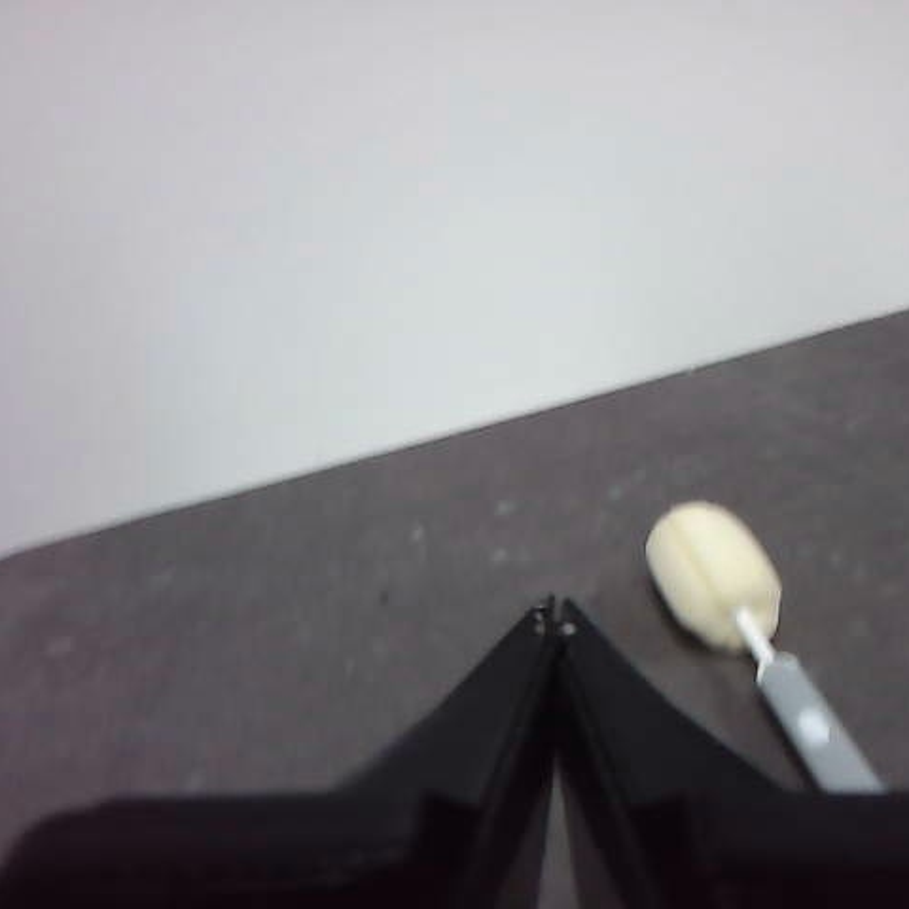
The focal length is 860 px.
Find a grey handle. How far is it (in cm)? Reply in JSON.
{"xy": [836, 762], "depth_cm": 31.3}
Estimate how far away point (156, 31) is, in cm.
62.0
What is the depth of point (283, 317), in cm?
71.4
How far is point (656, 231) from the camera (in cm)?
77.5
